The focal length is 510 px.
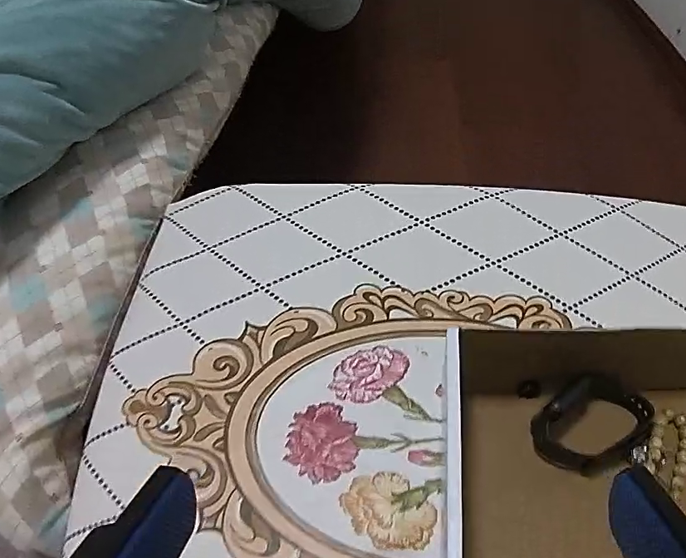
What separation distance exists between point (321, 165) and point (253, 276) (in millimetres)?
794

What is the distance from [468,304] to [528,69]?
4.094ft

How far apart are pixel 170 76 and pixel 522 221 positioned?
38.6 cm

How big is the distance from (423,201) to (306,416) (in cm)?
19.2

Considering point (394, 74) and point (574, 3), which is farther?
point (574, 3)

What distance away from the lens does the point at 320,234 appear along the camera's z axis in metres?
0.385

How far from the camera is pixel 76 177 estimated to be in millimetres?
425

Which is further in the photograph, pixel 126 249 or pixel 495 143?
pixel 495 143

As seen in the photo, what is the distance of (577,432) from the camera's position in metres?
0.267

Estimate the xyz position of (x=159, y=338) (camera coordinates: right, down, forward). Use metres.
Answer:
(-0.130, 0.040, 0.344)

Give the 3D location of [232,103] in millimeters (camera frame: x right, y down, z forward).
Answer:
(-141, -219, 603)

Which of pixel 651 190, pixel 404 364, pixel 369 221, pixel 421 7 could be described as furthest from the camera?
pixel 421 7

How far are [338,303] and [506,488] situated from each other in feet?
0.534

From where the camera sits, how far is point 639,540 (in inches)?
3.20

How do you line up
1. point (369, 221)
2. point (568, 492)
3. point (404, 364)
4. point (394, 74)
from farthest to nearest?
point (394, 74)
point (369, 221)
point (404, 364)
point (568, 492)

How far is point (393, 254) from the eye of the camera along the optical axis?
0.366m

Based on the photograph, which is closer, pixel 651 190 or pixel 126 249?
pixel 126 249

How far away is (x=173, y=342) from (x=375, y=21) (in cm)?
154.0

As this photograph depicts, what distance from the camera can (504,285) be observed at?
0.340 meters

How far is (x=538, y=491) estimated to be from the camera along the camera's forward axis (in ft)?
0.824

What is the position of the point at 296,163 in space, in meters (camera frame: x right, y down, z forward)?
(-0.107, -0.262, 1.135)

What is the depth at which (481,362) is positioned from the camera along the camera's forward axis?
264 millimetres

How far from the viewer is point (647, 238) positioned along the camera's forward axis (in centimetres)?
35.3
